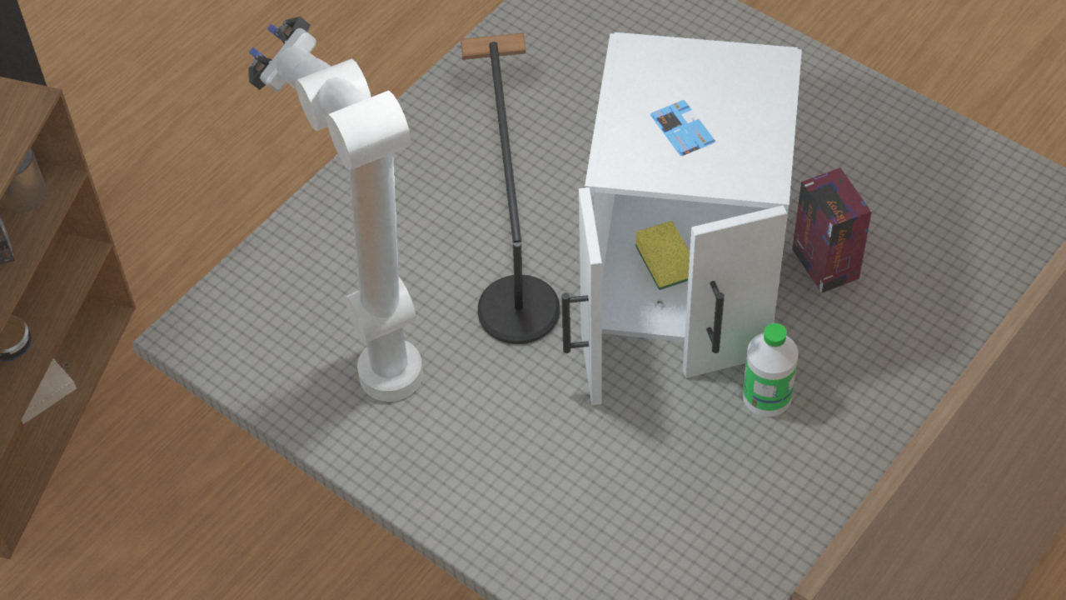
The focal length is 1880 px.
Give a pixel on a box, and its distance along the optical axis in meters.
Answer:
[831,229], 2.616 meters

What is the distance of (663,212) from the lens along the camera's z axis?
2821 mm

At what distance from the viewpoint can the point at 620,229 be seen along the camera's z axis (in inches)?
110.37

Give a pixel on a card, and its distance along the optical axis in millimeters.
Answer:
(682, 127), 2495 millimeters

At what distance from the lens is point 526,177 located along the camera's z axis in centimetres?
288.3

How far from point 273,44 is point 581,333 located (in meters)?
1.78

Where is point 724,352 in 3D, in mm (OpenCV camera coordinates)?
(268, 74, 2628)

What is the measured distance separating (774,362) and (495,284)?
45.1cm

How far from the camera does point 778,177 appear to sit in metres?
2.44

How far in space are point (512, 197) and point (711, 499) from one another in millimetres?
489

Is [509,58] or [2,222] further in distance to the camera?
[2,222]

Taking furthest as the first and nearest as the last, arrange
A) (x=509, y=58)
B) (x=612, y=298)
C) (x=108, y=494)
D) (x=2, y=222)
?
1. (x=108, y=494)
2. (x=2, y=222)
3. (x=509, y=58)
4. (x=612, y=298)

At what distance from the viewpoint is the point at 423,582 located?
341.0 centimetres

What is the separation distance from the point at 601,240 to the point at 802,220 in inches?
11.61

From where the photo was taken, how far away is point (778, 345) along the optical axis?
2.51 m

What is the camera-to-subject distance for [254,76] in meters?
2.50

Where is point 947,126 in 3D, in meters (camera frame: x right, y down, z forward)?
(0.644, -0.270, 2.920)

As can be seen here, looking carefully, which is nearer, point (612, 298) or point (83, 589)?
point (612, 298)

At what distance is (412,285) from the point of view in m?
2.77
